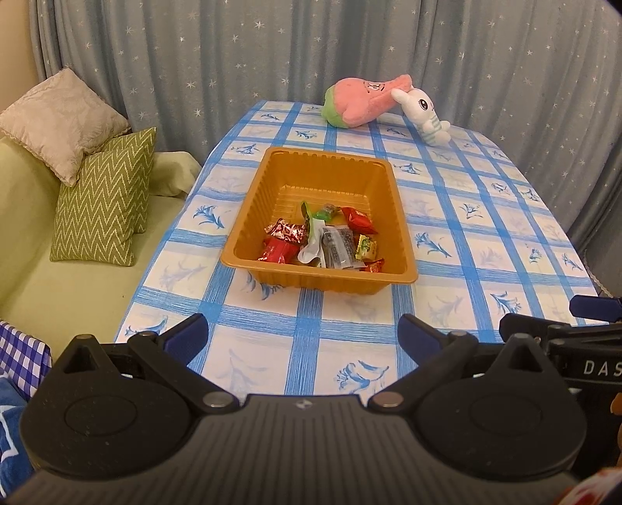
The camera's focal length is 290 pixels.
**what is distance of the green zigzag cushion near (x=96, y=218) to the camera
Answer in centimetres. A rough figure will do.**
Somewhere near 72 centimetres.

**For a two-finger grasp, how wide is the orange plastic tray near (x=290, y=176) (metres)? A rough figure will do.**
It's about 0.21 metres across.

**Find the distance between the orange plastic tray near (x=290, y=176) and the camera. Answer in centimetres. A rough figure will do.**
The orange plastic tray near (x=290, y=176) sits about 50 centimetres away.

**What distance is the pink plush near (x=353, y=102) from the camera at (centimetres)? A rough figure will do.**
Looks like 63 centimetres.

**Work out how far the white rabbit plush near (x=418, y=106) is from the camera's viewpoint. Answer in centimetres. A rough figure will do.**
Close to 61 centimetres.

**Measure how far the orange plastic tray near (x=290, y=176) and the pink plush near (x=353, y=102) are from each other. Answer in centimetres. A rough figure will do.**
It's about 30 centimetres.

